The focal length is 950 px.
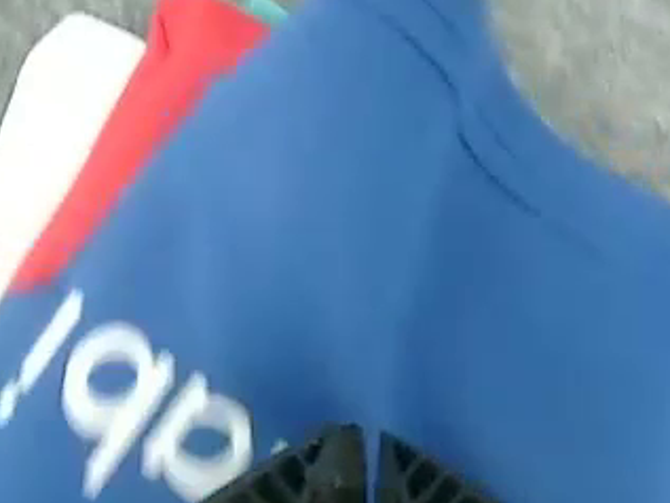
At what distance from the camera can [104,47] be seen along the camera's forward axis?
21.7 centimetres

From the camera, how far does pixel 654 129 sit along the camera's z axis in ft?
0.941

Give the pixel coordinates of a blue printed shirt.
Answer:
(427, 330)

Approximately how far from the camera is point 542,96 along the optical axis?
0.884 feet

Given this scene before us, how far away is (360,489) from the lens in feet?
0.396

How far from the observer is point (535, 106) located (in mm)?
268

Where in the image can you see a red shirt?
(144, 94)

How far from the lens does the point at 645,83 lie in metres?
0.286
